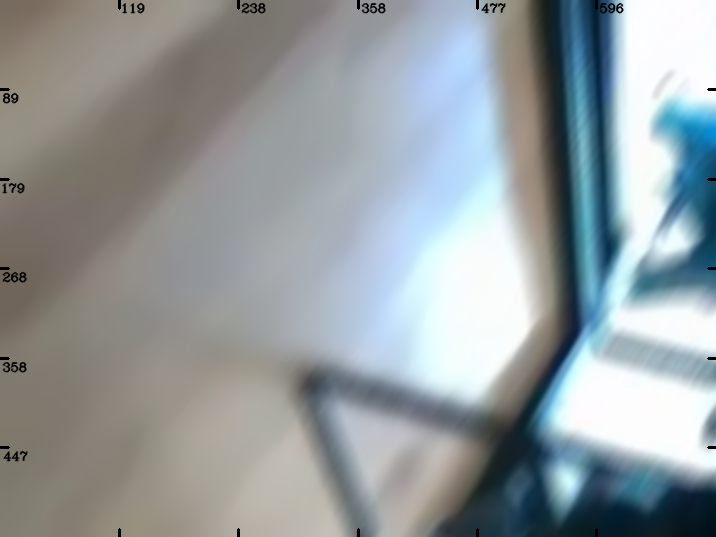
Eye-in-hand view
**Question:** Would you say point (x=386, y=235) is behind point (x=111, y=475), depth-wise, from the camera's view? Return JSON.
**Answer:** {"result": true}

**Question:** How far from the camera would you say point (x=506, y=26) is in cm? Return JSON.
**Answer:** {"result_cm": 56.3}

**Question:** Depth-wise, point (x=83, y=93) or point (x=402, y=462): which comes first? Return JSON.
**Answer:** {"result": "point (x=83, y=93)"}

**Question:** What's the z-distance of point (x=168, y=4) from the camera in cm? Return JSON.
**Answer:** {"result_cm": 35.7}

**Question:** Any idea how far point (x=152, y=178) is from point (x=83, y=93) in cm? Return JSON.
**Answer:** {"result_cm": 4.1}

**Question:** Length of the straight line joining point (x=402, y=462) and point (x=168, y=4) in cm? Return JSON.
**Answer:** {"result_cm": 29.6}

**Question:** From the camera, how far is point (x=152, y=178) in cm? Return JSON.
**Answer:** {"result_cm": 36.7}

